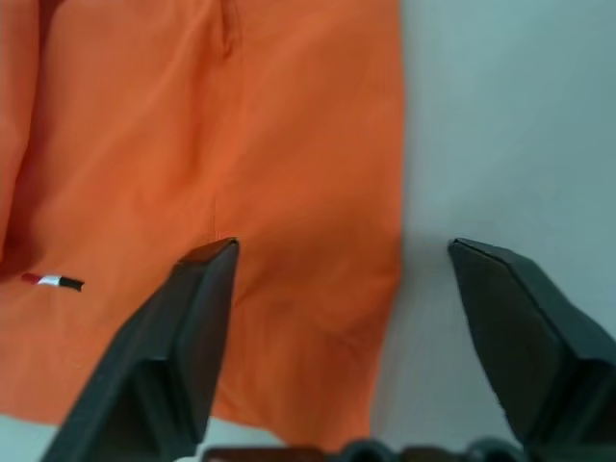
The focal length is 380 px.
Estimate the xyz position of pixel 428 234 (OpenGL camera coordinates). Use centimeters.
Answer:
(3.4, -0.1, -10.4)

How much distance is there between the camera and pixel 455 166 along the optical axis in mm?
102

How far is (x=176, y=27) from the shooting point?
13.2 centimetres

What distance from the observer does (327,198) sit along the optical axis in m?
0.107

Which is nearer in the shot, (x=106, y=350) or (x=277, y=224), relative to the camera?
(x=106, y=350)

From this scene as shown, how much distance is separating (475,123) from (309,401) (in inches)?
3.62

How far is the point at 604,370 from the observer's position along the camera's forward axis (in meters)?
0.059

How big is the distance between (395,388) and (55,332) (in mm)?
140

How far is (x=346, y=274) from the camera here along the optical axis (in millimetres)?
107

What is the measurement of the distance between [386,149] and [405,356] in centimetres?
5.8

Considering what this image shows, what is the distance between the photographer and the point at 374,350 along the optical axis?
107 millimetres

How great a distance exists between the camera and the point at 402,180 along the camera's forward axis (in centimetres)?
10.5

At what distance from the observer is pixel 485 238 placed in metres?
0.100

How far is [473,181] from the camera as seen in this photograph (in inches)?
3.98

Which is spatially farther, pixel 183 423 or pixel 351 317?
pixel 351 317

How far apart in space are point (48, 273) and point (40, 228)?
19 millimetres

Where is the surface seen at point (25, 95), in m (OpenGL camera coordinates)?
(-0.112, 0.054, -0.149)

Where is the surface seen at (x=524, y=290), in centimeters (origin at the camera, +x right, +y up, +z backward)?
(4.2, -1.1, -7.2)

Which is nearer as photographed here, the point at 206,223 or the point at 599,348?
the point at 599,348

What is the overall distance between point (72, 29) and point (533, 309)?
0.608ft
